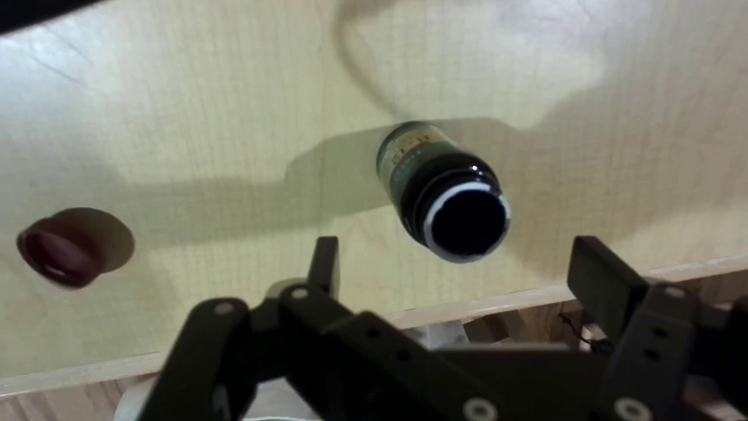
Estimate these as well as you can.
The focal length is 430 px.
How much is the width of the bottle? Answer in a sentence. The real-world width of the bottle is close to 4.7 cm.
I want to know how far the reddish-dark cap is from the camera. Answer in a sentence. The photo places the reddish-dark cap at a depth of 22.4 cm.
distance camera the bottle
Answer in a sentence. The camera sees the bottle at a depth of 20.1 cm.
